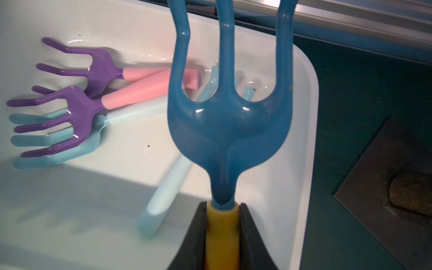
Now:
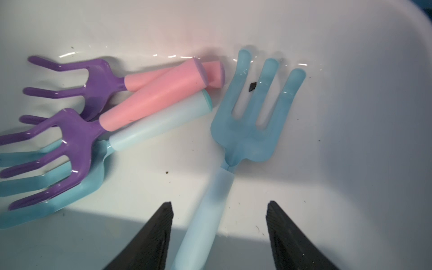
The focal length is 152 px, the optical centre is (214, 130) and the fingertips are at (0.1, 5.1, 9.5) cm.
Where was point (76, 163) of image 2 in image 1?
[78, 129]
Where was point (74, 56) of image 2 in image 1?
[80, 42]
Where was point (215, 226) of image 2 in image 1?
[178, 187]
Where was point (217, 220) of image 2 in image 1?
[180, 182]
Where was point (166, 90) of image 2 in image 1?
[155, 85]
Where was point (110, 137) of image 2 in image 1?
[108, 113]
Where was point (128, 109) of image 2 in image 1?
[125, 95]
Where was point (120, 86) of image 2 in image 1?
[118, 75]
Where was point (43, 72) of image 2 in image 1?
[53, 52]
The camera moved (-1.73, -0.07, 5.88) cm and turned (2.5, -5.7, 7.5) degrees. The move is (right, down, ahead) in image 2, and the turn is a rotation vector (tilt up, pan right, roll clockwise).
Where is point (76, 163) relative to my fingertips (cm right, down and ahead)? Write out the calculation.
Match in image 1: (78, 129)
Lens distortion: small
Without the rotation = (78, 129) rotated by (-2.5, 5.7, -7.5) degrees = (104, 151)
Parallax in x = 104 - 76 = 28 px
Pixels from centre = 104 - 214 = -110 px
Depth = (focal length * move right - pixels from centre * move ahead) / parallax = (152 * (-1.73) - (-110) * 5.88) / 28 = (-262.96 - (-646.8)) / 28 = 383.84 / 28 = 13.7 cm
Right of the camera ~ -12.6 cm
Down from the camera ~ 2.8 cm
Offset = (right, down, depth) - fingertips = (-12.6, 2.8, 13.7) - (0.1, 5.1, 9.5) = (-12.7, -2.3, 4.2) cm
Would closing now pinch that exact spot? no
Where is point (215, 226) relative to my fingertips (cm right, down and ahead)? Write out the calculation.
Match in image 1: (178, 187)
Lens distortion: small
Without the rotation = (178, 187) rotated by (-2.5, 5.7, -7.5) degrees = (201, 197)
Parallax in y = 197 - 226 = -29 px
Pixels from centre = 197 - 130 = 67 px
Depth = (focal length * move down - pixels from centre * move ahead) / parallax = (152 * (-0.07) - 67 * 5.88) / (-29) = (-10.64 - 393.96) / (-29) = -404.6 / (-29) = 14.0 cm
Right of the camera ~ 0.1 cm
Down from the camera ~ 8.3 cm
Offset = (right, down, depth) - fingertips = (0.1, 8.3, 14.0) - (0.1, 5.1, 9.5) = (0.0, 3.2, 4.5) cm
Would closing now pinch that exact spot? no
